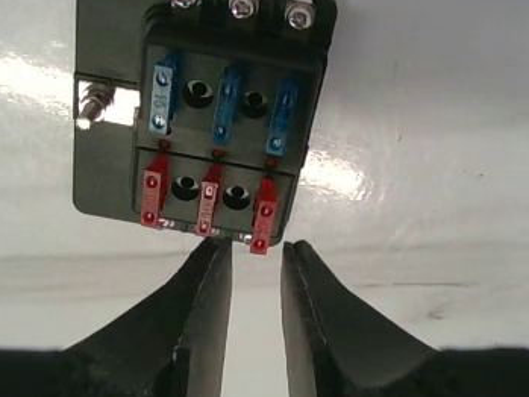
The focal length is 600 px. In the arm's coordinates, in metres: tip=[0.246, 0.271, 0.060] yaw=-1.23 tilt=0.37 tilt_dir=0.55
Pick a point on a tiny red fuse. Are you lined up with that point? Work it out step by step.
Tiny red fuse: pixel (267, 202)
Going straight down, the gripper lands at: (253, 204)
Error right in the image ≈ 0.005 m
Error up in the image ≈ 0.001 m
Image right, in the arm's axes = (cos(yaw), sin(yaw)) = (cos(-1.23), sin(-1.23)) = (0.334, -0.942)
Image up, in the arm's axes = (-sin(yaw), cos(yaw)) = (0.942, 0.334)
Move = error right · image right + error up · image up = 0.005 · (0.334, -0.942) + 0.001 · (0.942, 0.334) = (0.003, -0.004) m
New position = tip + move = (0.246, 0.271) + (0.003, -0.004) = (0.249, 0.267) m
Length of the move = √(0.003² + (-0.004)²) = 0.005 m
Lined up (within 0.02 m)? 0.005 < 0.02, so yes
